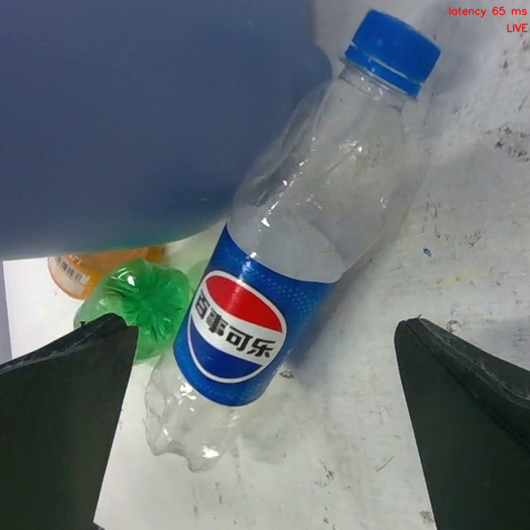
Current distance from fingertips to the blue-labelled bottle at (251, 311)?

About 0.049 meters

